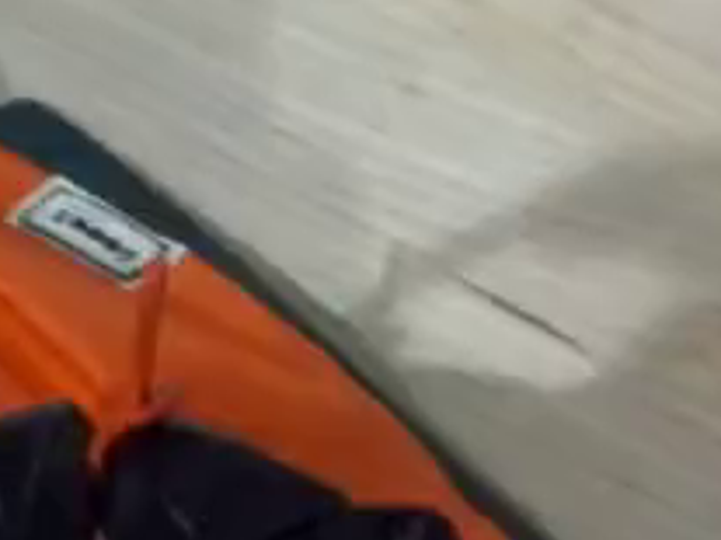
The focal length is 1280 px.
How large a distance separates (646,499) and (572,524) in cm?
1.7

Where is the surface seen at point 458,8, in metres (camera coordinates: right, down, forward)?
(0.021, -0.060, 0.312)

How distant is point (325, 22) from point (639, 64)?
2.80 inches

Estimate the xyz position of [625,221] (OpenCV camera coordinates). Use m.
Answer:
(0.057, -0.010, 0.305)

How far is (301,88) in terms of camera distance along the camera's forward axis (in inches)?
12.49

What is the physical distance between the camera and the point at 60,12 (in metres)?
0.327

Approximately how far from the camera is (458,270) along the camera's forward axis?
311mm

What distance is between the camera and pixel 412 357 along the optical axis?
1.024 feet

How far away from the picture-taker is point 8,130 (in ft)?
1.019

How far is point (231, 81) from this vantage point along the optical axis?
32.0cm

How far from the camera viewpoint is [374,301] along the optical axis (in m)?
0.314

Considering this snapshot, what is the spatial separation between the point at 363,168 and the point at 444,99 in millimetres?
24

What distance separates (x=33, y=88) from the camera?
328 millimetres

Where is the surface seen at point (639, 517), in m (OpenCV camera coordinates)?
(0.061, 0.056, 0.304)

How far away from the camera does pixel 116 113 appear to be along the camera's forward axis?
0.325 metres
